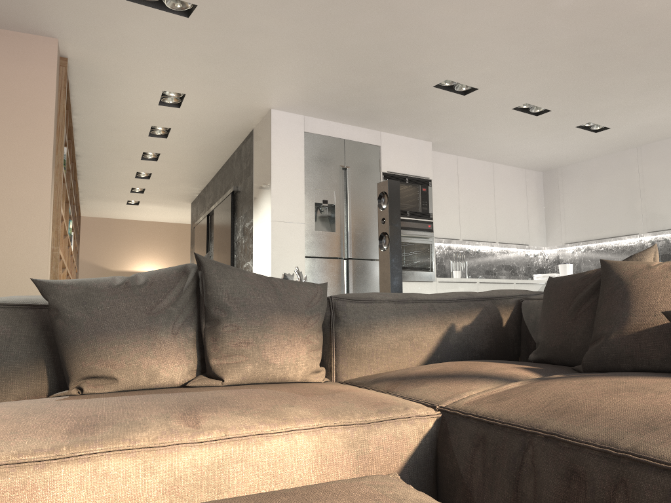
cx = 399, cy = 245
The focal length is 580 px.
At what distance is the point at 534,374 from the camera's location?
158cm

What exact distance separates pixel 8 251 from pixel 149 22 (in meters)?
1.69

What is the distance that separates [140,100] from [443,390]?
14.7 ft

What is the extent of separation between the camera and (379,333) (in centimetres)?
206

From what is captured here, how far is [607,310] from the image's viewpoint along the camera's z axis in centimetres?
164

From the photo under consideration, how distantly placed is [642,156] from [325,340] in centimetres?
576

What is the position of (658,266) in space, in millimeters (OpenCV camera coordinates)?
(734, 58, 1633)

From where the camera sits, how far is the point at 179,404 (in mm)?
1273

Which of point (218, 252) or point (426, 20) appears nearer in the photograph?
point (426, 20)

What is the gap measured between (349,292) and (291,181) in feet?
3.85

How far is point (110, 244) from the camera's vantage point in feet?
34.2

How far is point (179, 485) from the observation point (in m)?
1.06

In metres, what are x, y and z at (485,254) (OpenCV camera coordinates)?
(1.13, 0.11, 7.51)

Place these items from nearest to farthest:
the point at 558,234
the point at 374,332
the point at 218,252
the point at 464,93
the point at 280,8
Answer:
the point at 374,332
the point at 280,8
the point at 464,93
the point at 218,252
the point at 558,234

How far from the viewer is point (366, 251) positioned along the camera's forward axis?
18.6ft

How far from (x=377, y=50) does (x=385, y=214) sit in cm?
182

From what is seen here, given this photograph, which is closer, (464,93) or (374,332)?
(374,332)

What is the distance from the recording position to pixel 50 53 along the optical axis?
12.5ft

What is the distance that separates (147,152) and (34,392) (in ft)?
18.1

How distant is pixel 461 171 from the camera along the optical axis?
22.8 ft

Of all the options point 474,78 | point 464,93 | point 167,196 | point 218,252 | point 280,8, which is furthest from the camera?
point 167,196

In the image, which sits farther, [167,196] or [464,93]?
[167,196]

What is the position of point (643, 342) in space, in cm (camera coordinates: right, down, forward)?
(63, 25, 148)
